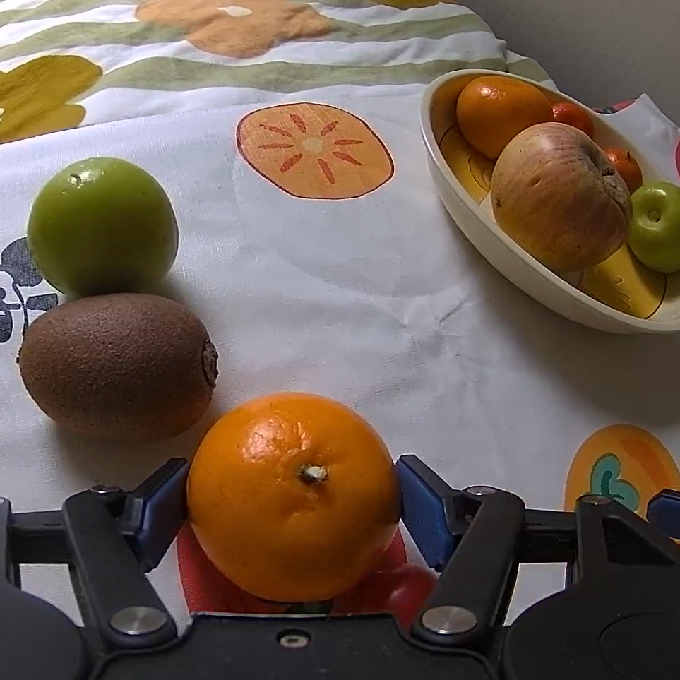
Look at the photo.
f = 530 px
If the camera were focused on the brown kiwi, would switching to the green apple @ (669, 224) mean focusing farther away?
yes

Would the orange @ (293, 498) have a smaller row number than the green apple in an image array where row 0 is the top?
no

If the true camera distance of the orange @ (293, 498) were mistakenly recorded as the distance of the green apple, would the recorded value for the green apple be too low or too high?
too low

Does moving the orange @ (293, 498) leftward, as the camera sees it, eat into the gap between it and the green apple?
no

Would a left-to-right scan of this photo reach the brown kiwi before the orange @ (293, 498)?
yes

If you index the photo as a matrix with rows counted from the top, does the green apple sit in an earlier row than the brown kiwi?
yes

